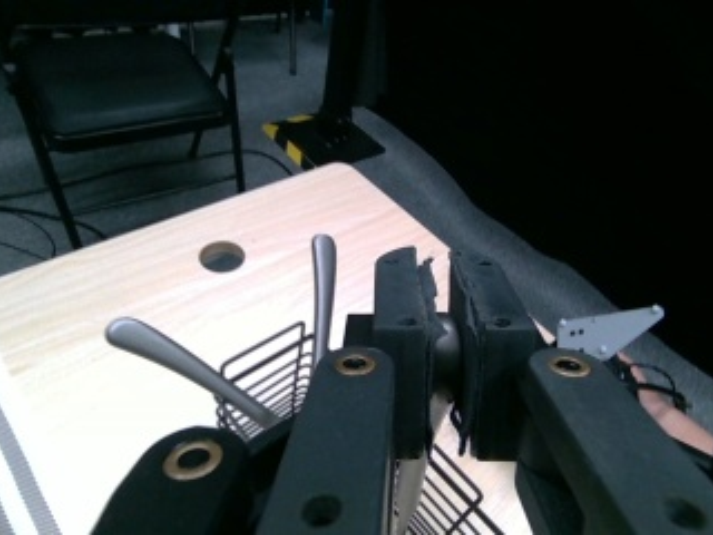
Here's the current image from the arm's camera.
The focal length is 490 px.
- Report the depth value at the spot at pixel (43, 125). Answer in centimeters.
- 104.4 cm
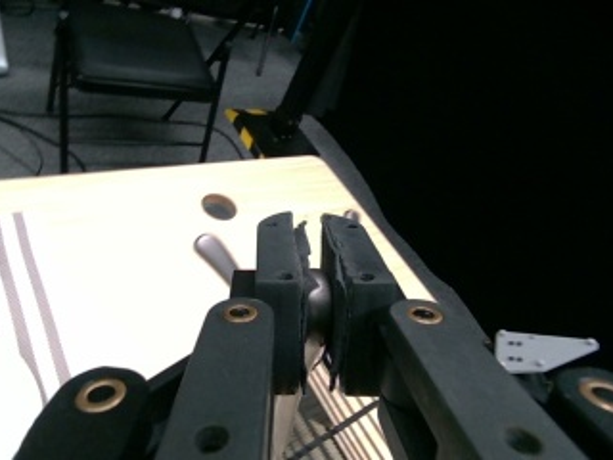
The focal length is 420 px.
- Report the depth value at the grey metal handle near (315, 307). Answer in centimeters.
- 9.3 cm
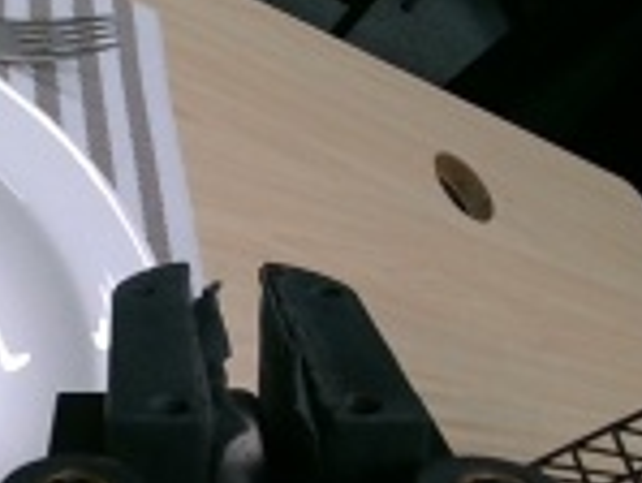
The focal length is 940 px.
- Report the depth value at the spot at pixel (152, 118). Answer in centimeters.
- 41.2 cm
